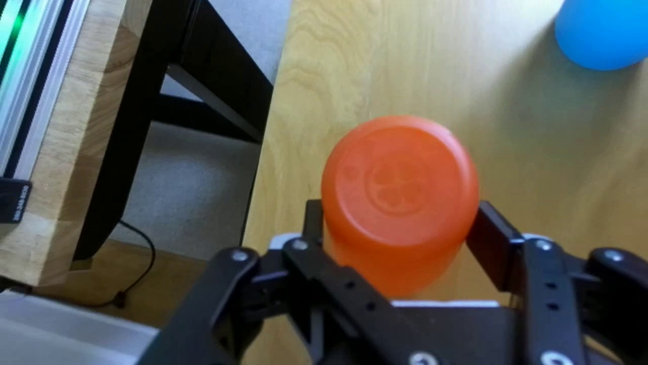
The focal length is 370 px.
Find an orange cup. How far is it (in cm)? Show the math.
Location: (401, 190)
Opposite edges: (331, 153), (461, 243)
Size in the image = √((461 - 331)² + (243 - 153)²) = 158 px
Real size ≈ 5.7 cm
Distance = focal length · real size / size in the image = 370 · 5.7 / 158 = 13.3 cm
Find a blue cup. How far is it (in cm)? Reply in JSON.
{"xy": [601, 26], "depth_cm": 20.1}
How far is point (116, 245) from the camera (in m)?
1.137
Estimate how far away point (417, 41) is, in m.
0.256
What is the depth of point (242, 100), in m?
0.638
